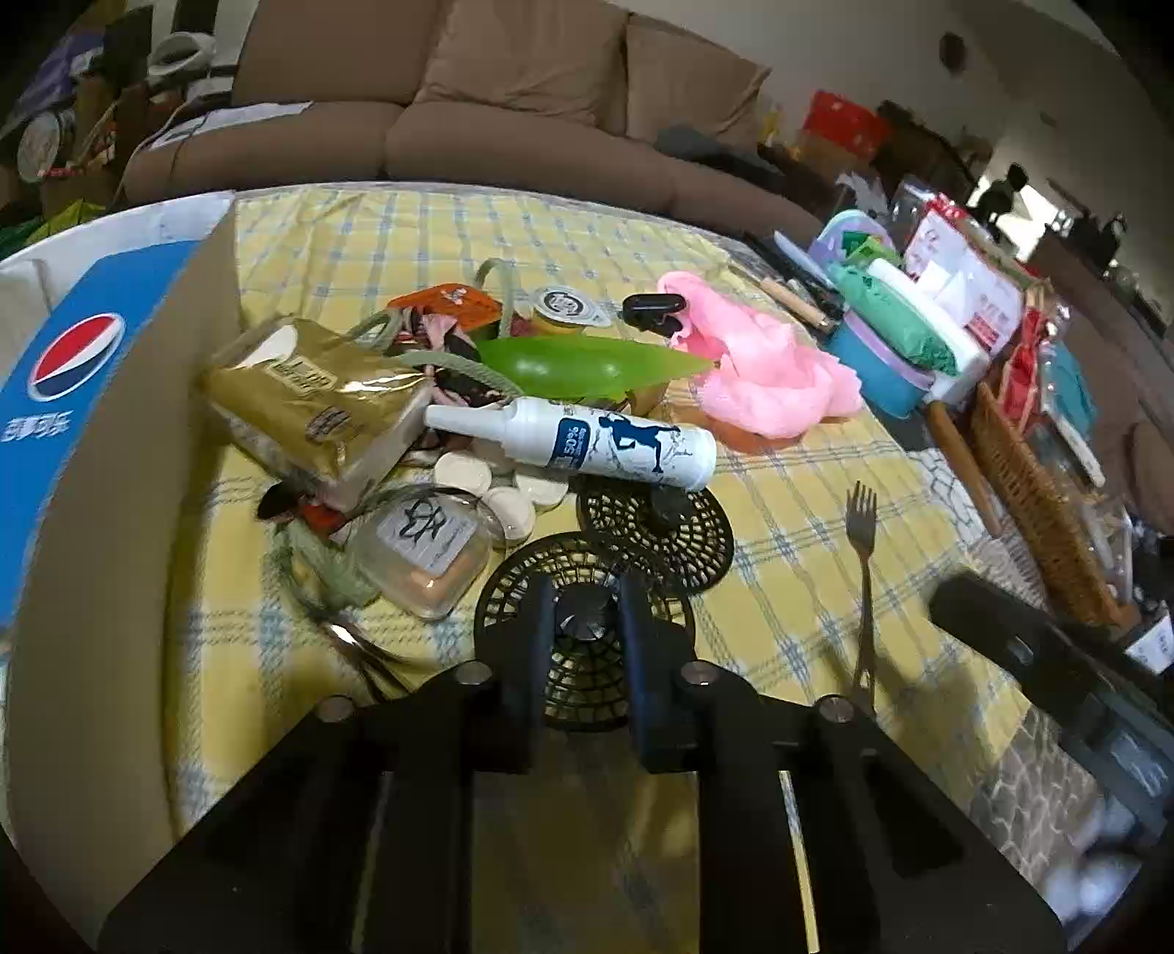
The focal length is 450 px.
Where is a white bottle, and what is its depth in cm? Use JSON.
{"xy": [540, 432], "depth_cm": 14.6}
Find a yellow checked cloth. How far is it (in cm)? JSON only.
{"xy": [585, 849], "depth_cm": 9.0}
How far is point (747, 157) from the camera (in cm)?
100.5
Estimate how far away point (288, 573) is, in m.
0.11
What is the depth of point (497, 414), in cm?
14.8
